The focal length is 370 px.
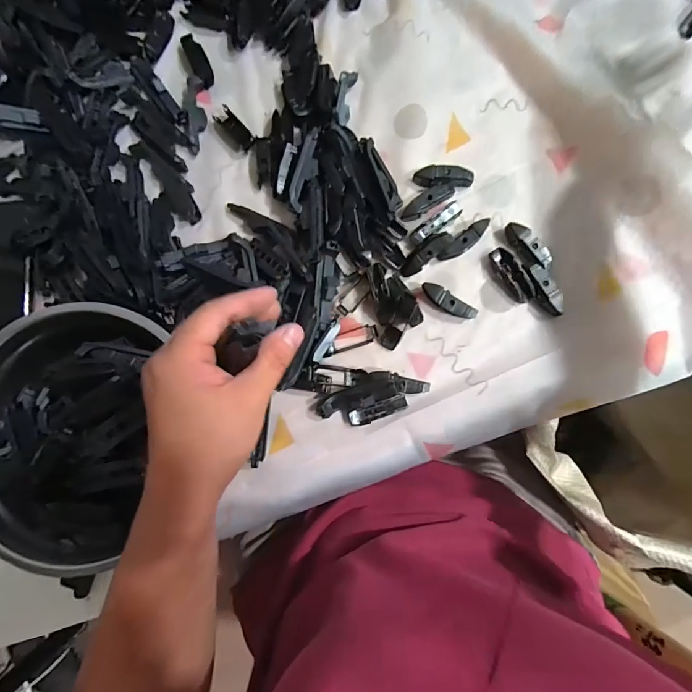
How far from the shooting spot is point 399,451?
33.3cm

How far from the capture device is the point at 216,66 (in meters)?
0.38

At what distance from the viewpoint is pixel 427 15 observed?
35.8cm

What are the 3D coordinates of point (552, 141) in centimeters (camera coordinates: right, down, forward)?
(19.0, -18.7, 34.4)

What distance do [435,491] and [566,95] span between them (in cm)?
36.9

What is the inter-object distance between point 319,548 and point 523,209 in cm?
36.1

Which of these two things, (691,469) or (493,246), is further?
(691,469)

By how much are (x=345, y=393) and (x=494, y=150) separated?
0.871ft

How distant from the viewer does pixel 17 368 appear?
0.32m

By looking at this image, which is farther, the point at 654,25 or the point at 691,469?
the point at 691,469

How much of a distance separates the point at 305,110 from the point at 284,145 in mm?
43

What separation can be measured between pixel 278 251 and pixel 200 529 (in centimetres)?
22.1

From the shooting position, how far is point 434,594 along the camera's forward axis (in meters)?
0.22

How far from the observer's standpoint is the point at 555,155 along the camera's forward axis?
343 millimetres

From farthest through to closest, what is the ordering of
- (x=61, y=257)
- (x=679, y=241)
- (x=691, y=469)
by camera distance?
1. (x=691, y=469)
2. (x=61, y=257)
3. (x=679, y=241)

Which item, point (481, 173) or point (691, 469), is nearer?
point (481, 173)

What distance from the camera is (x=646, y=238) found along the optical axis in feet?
1.07

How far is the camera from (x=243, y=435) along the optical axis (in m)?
0.20

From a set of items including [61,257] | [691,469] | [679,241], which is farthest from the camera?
[691,469]

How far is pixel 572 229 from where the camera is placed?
33.9cm

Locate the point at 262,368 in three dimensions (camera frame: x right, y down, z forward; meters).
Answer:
(-0.045, 0.012, 0.204)

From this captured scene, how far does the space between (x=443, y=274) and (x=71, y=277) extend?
34.4 centimetres

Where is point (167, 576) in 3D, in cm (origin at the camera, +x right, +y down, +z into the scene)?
(-9.6, 12.4, 20.2)
